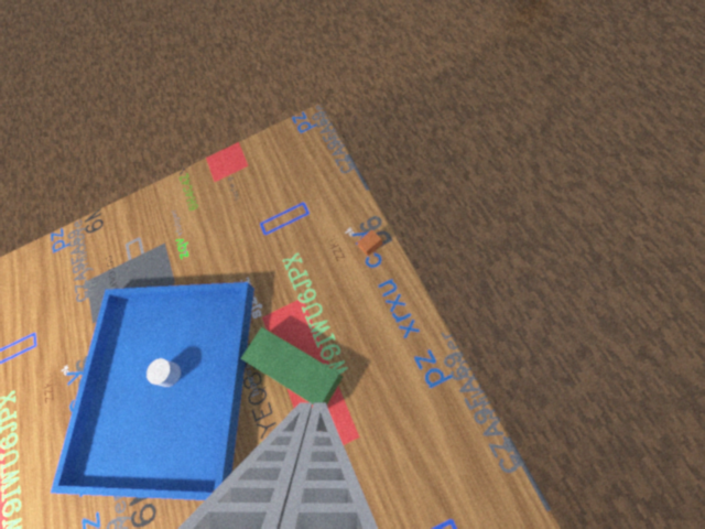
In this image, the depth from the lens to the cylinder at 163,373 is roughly 48.7 cm.
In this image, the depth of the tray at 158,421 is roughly 48.9 cm.
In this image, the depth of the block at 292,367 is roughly 46.6 cm.
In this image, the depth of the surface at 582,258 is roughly 136.1 cm.
